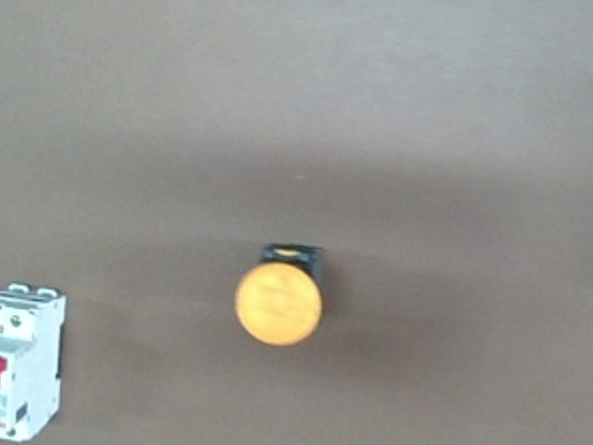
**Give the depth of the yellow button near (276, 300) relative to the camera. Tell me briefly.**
The depth is 36.6 cm.

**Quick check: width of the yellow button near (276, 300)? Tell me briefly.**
That'd be about 4.0 cm.

